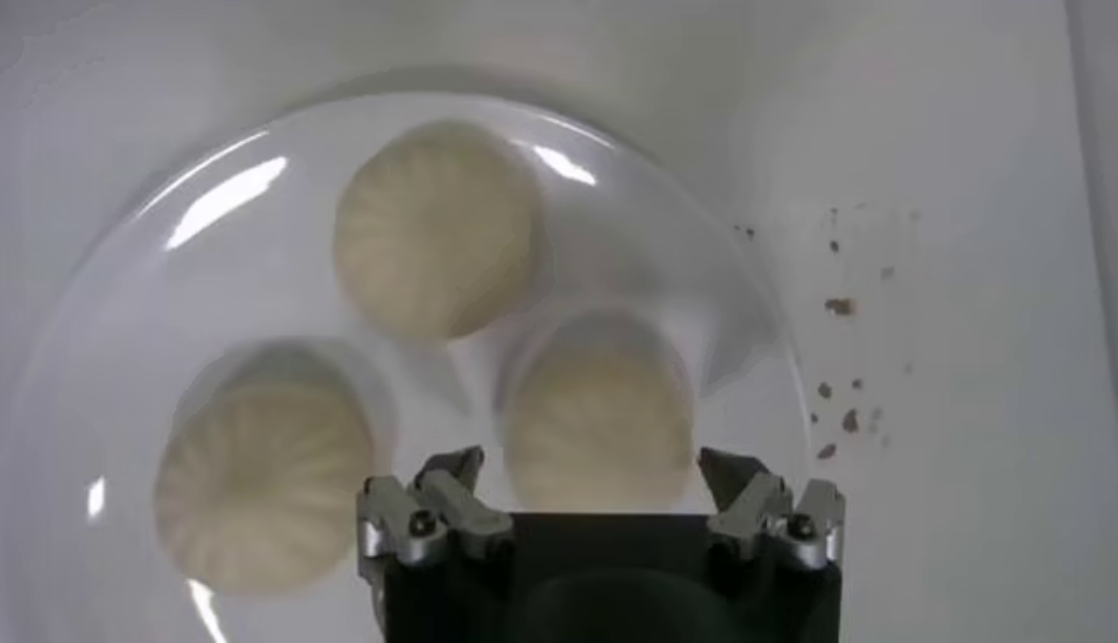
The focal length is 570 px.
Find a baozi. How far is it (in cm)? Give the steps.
Pixel: (439, 228)
Opposite edges: (349, 296), (525, 173)
Size in the image = sqrt((525 - 349)^2 + (296 - 173)^2) = 215 px
Real size: about 8.6 cm
Depth = focal length * real size / size in the image = 570 * 8.6 / 215 = 22.8 cm
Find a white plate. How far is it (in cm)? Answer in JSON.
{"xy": [105, 334], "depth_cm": 21.4}
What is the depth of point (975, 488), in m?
0.28
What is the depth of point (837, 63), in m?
0.28
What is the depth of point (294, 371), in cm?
23.6
